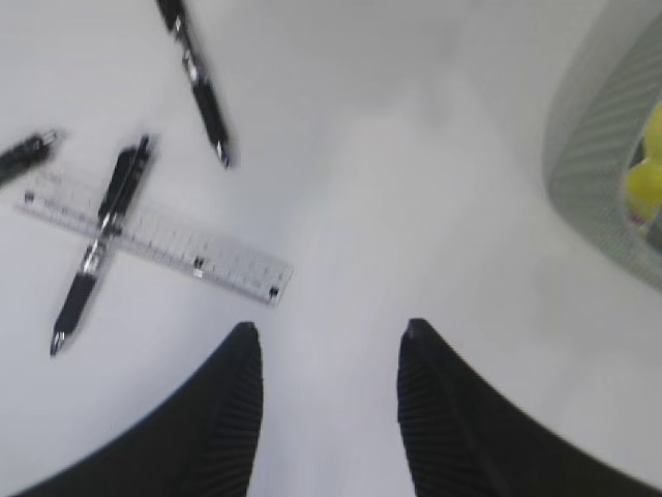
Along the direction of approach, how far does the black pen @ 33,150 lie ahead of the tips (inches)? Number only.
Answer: 7.5
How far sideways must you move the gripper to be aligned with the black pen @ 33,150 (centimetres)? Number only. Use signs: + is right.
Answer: -16.5
